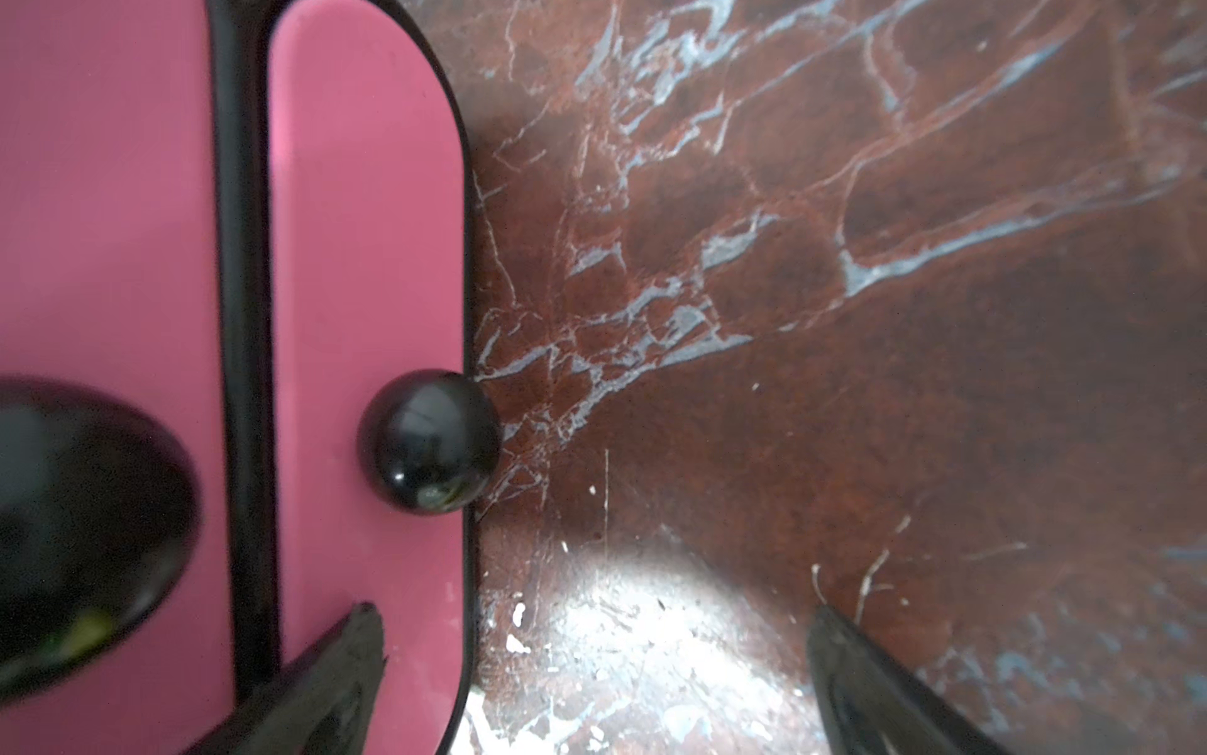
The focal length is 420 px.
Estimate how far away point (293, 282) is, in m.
0.08
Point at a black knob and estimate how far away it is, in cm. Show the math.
Location: (429, 441)
Endpoints: (358, 441), (500, 441)
Size in pixels = 500 - 358 = 142 px
Real size ~ 2.9 cm
Distance = focal length * real size / size in pixels = 420 * 2.9 / 142 = 8.6 cm
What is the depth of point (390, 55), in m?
0.10
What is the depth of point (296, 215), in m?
0.08
